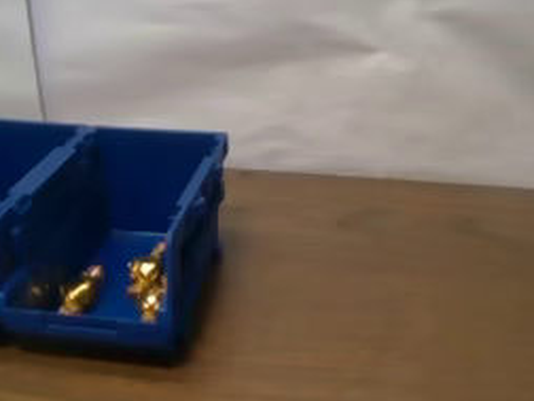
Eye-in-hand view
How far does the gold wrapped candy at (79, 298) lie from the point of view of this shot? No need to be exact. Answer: 42 centimeters
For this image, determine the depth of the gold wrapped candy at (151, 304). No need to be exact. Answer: 42 centimeters
